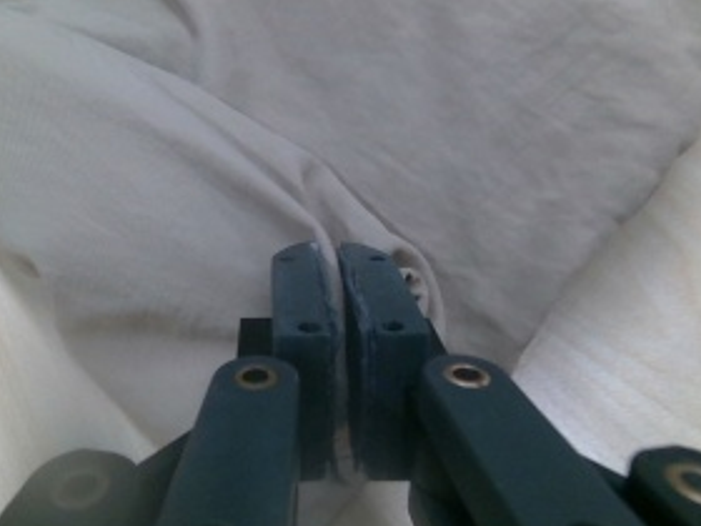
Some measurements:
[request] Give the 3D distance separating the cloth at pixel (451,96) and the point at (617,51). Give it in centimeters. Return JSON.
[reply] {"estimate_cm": 4.6}
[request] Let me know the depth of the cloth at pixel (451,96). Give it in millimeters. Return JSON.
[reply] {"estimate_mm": 161}
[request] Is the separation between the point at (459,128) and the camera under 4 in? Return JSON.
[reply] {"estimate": false}
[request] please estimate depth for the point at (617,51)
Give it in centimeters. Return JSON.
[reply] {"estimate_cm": 16.0}
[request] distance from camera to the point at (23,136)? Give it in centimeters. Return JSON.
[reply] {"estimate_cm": 15.3}
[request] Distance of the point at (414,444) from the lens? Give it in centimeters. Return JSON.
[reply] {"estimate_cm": 7.9}
